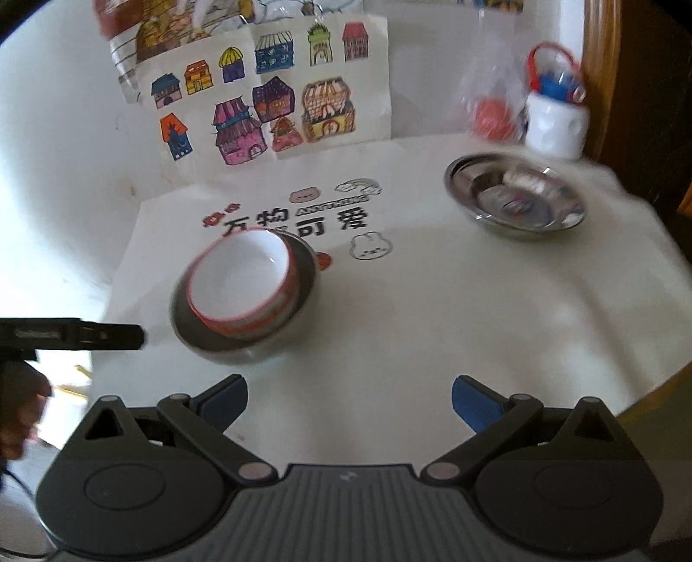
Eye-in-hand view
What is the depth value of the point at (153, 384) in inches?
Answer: The image puts the point at (153, 384) at a depth of 9.6 in.
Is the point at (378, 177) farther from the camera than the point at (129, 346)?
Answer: Yes
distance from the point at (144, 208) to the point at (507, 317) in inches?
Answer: The direct distance between the point at (144, 208) and the point at (507, 317) works out to 21.4 in.
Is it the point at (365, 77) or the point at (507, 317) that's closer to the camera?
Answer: In the depth comparison of the point at (365, 77) and the point at (507, 317), the closer one is the point at (507, 317).
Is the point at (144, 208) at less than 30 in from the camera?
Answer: Yes
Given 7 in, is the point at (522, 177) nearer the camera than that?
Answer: No
